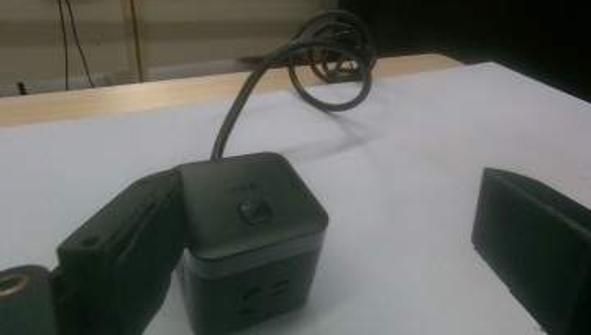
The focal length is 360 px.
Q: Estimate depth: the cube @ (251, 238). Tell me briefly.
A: Around 13.6 cm.
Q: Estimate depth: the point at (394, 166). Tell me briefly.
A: Around 29.3 cm.
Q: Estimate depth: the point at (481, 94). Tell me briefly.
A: Around 45.2 cm.
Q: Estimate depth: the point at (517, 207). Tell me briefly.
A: Around 8.0 cm.
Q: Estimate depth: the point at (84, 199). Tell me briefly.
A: Around 21.8 cm.
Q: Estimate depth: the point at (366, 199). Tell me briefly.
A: Around 25.5 cm.
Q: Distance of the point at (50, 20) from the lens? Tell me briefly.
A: Approximately 110.3 cm.
